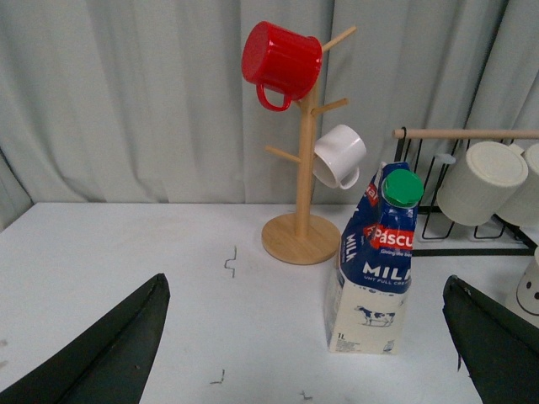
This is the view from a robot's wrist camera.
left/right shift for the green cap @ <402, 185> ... Right by 102 millimeters.
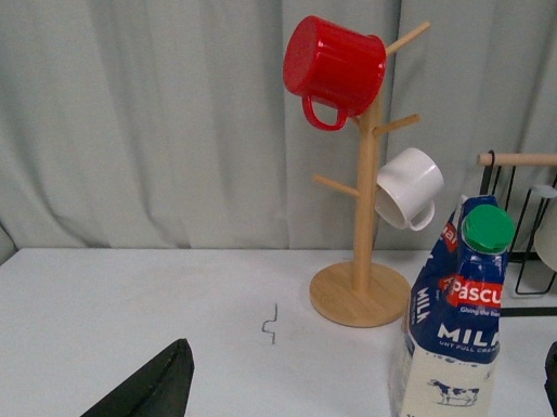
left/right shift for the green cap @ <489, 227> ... Right by 99 millimeters.
